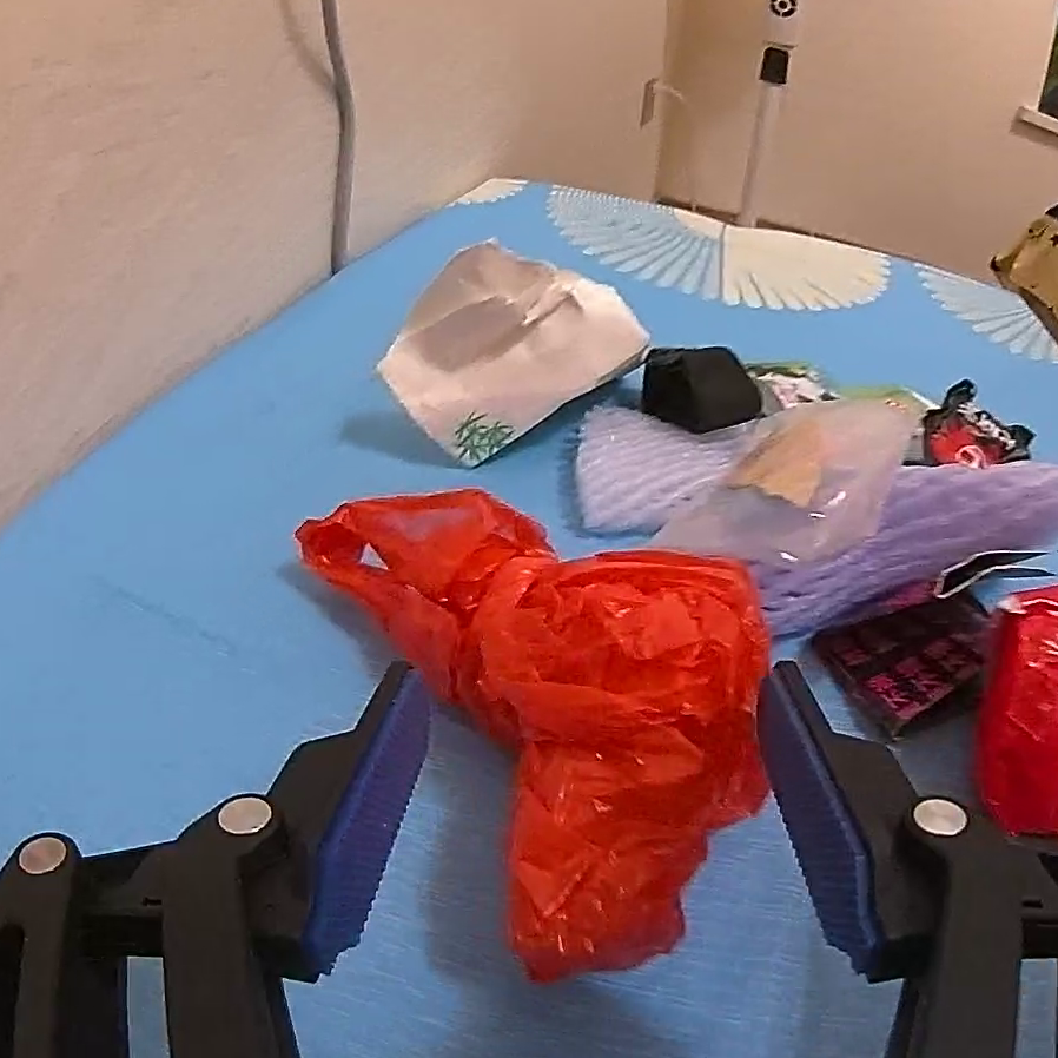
How distant is the crumpled red plastic bag seen at (596, 703) from the white tissue packet seen at (502, 362) in inches? No need to be exact. Format: JSON

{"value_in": 6}

Compute the depth of the crumpled red plastic bag seen at (596, 703) in camera coordinates. [inches] No need to be exact. Format: JSON

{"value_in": 5}

What's the white tissue packet seen at (502, 362)'s width in inches? No need to be exact. Format: JSON

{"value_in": 3}

Tell which is farther away: the blue mat seen at (66, 668) or the white tissue packet seen at (502, 362). Format: JSON

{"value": "white tissue packet"}

What's the camera depth reading for the smaller red plastic wad seen at (1056, 715) in inches? No need to be exact. Format: JSON

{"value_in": 6}

